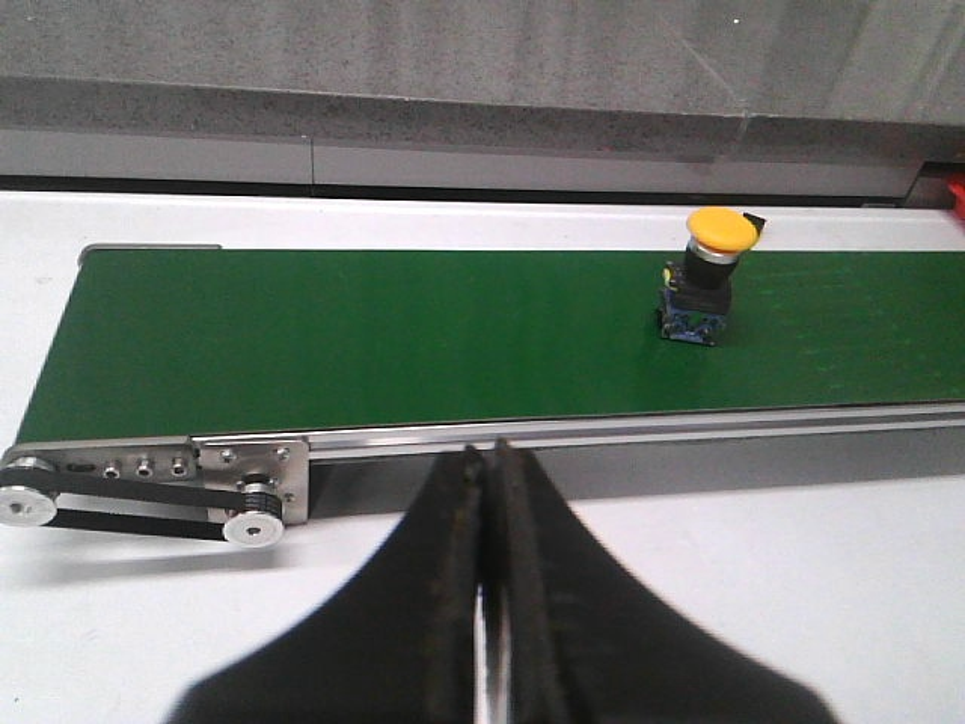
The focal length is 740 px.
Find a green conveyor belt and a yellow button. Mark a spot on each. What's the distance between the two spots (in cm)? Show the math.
Green conveyor belt: at (178, 343), depth ≈ 39.1 cm
Yellow button: at (718, 227), depth ≈ 42.0 cm
Difference in the image plane ≈ 30.0 cm
Depth difference = 42.0 - 39.1 = 2.9 cm
Straight-line distance = √(difference in the image plane² + depth difference²) = √(30.0² + 2.9²) = 30.1 cm
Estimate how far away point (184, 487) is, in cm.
34.1
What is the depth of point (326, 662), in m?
0.062
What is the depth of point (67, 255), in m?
0.541
